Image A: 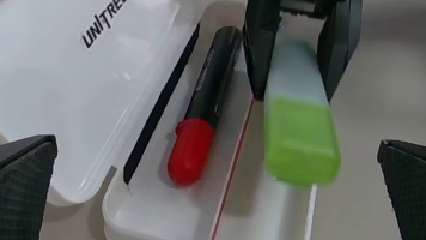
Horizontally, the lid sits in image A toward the left.
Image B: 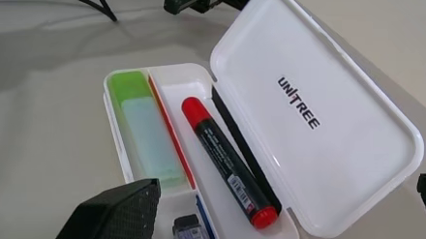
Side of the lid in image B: right.
